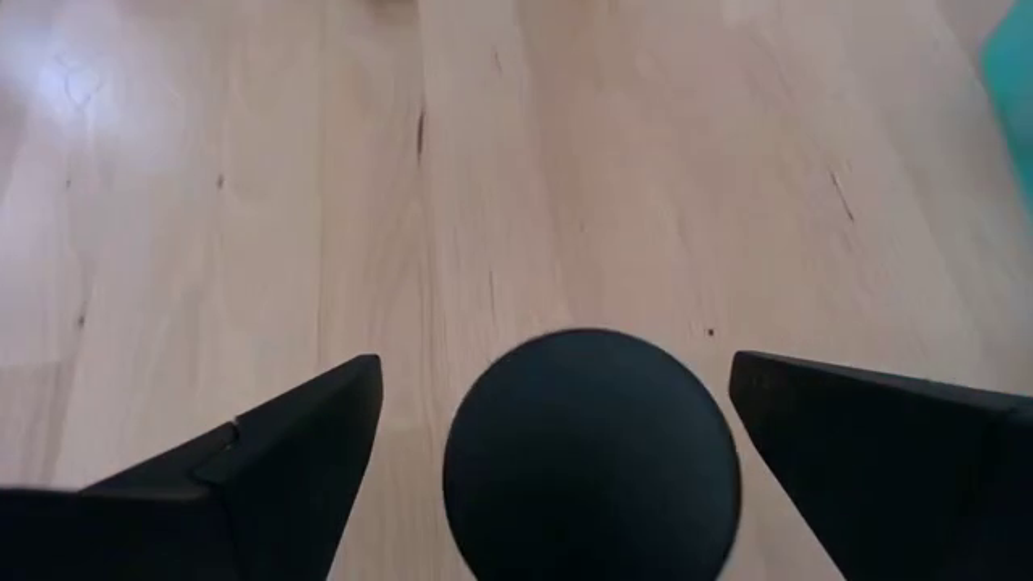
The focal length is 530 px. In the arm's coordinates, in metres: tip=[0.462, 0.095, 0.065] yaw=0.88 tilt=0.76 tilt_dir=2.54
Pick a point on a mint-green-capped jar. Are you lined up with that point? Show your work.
Mint-green-capped jar: pixel (1009, 45)
Where the gripper would land, going straight down: (565, 378)
Gap right in the image ≈ 0.179 m
Gap up in the image ≈ 0.143 m
Image right, in the arm's axes = (cos(yaw), sin(yaw)) = (cos(0.88), sin(0.88)) = (0.637, 0.771)
Image up, in the arm's axes = (-sin(yaw), cos(yaw)) = (-0.771, 0.637)
Move = gap right × image right + gap up × image up = 0.179 × (0.637, 0.771) + 0.143 × (-0.771, 0.637) = (0.004, 0.229) m
Goal = tip + move = (0.462, 0.095) + (0.004, 0.229) = (0.466, 0.324) m
Length of the move = √(0.004² + 0.229²) = 0.229 m
Lined up (within 0.02 m)? 0.229 ≥ 0.02, so no
